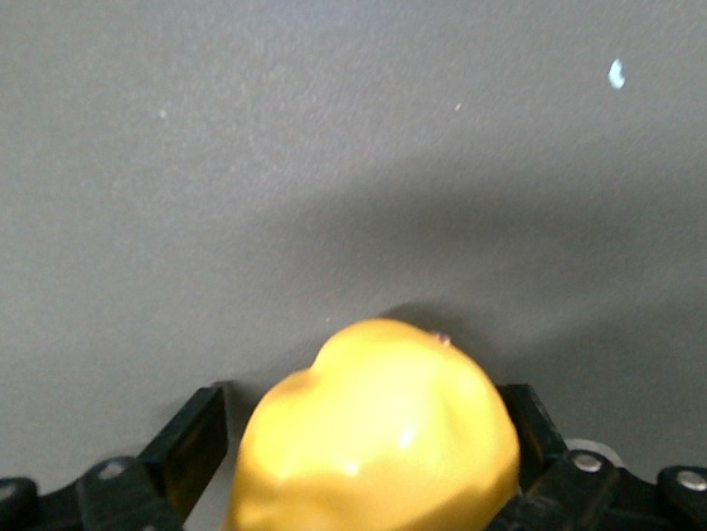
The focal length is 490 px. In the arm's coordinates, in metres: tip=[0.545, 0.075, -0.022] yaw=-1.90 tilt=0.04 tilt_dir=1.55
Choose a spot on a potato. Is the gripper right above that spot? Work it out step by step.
Potato: at (376, 430)
Going straight down, the gripper lands at: (367, 418)
Error right in the picture ≈ 0.007 m
Error up in the picture ≈ 0.022 m, ignoring height (the point only appears below the landing spot because of the viewpoint)
Picture right, in the arm's axes = (cos(yaw), sin(yaw)) = (cos(-1.90), sin(-1.90)) = (-0.323, -0.946)
Picture up, in the arm's axes = (-sin(yaw), cos(yaw)) = (0.946, -0.323)
Move = error right × picture right + error up × picture up = 0.007 × (-0.323, -0.946) + 0.022 × (0.946, -0.323) = (0.019, -0.014) m
New position = tip + move = (0.545, 0.075) + (0.019, -0.014) = (0.564, 0.061) m
Length of the move = √(0.019² + (-0.014)²) = 0.024 m
Lined up (within 0.02 m)? 0.024 ≥ 0.02, so no
